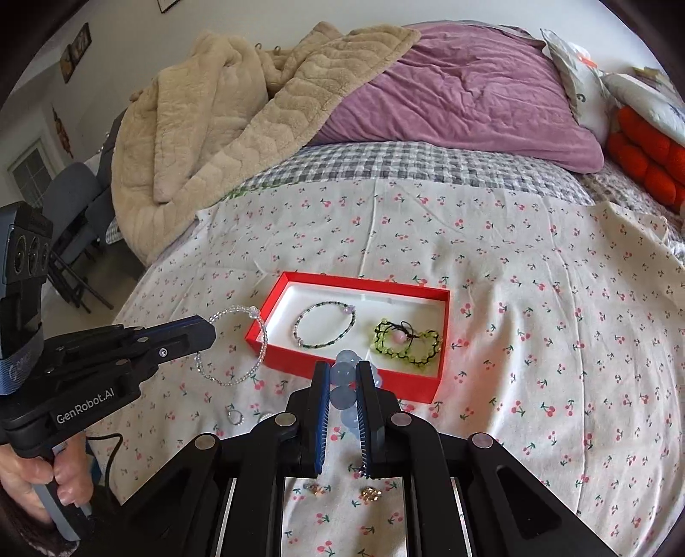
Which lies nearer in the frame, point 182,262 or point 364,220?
point 364,220

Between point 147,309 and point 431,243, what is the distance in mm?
505

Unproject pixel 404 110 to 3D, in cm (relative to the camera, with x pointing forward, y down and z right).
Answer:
(48.5, -44.5, 14.1)

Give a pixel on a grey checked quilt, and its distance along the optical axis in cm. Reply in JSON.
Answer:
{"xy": [407, 165], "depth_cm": 41.6}

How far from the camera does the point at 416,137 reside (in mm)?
498

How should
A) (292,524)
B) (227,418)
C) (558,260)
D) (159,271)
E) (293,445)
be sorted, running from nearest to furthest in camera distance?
(293,445) < (292,524) < (227,418) < (558,260) < (159,271)

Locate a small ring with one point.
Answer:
(234, 416)

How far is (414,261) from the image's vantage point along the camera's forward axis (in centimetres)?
32.4

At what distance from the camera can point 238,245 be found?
1.334 feet

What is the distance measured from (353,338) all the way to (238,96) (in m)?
0.86

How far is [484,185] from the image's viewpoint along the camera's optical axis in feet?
1.18

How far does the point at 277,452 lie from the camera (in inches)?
2.53

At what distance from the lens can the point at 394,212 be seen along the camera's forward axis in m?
0.38

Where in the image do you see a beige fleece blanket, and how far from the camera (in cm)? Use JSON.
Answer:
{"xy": [223, 124], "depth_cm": 61.6}

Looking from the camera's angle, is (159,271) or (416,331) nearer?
(416,331)

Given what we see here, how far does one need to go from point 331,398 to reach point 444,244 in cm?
28.5

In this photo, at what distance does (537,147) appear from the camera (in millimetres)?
403

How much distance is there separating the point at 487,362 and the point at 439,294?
85 mm

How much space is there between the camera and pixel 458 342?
255 mm

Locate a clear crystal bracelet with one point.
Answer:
(231, 347)

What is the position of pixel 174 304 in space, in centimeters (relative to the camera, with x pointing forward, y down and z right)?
(38.9, 0.5, -29.4)
